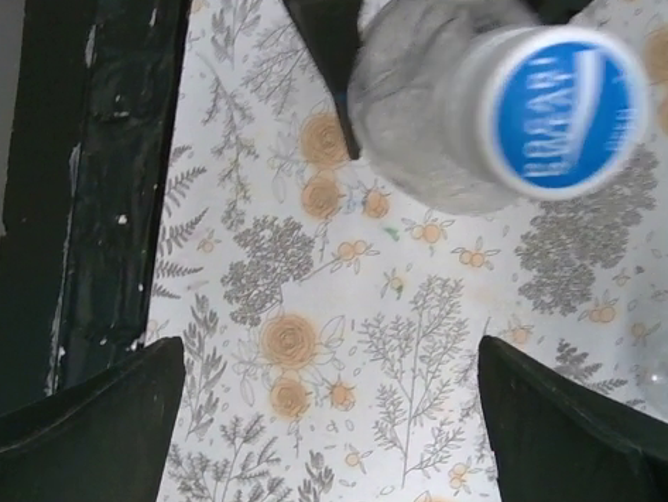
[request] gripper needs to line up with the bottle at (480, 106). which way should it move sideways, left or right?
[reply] right
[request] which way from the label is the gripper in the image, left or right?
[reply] left
